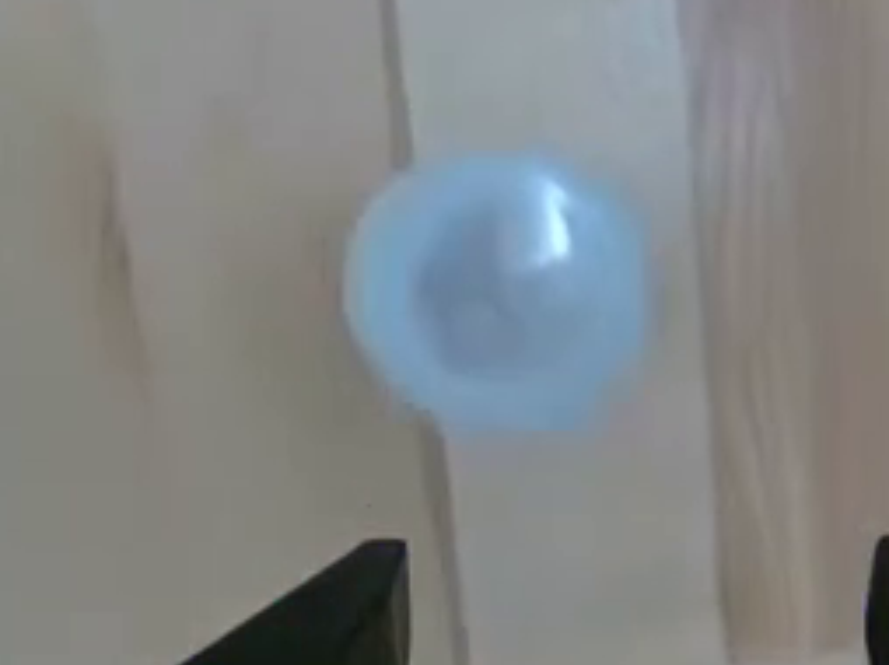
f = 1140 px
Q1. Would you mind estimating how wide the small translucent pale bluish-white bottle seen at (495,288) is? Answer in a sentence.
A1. I'd say 3.3cm.

